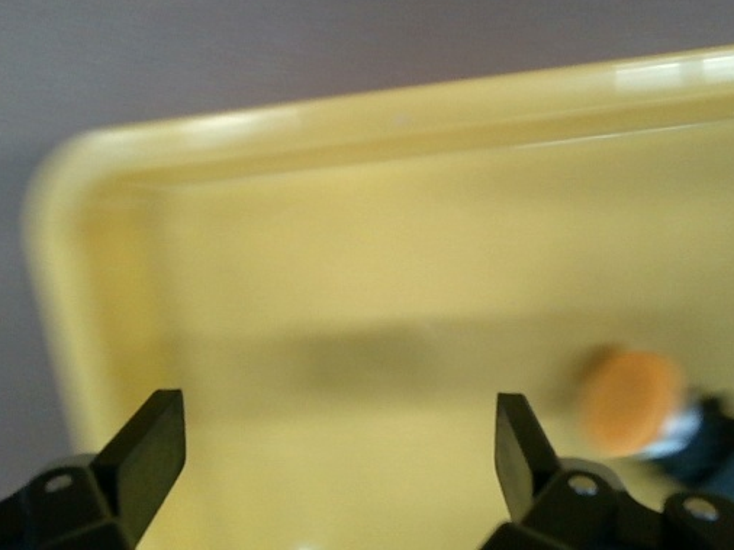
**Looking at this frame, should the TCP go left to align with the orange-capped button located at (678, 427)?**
No.

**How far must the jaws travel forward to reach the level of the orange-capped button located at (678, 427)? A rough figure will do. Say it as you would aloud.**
Two centimetres.

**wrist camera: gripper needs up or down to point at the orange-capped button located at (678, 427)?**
Down.

